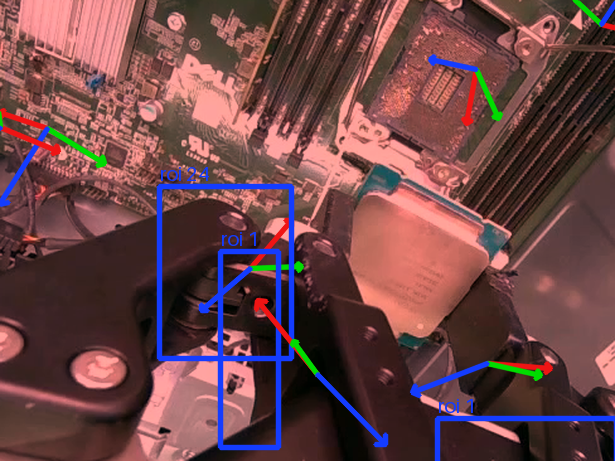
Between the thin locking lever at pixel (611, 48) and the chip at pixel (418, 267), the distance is 15 centimeters.
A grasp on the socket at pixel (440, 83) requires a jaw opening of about 5 centimeters.
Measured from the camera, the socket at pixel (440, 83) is 24 centimeters away.
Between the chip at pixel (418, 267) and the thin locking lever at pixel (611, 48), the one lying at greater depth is the thin locking lever.
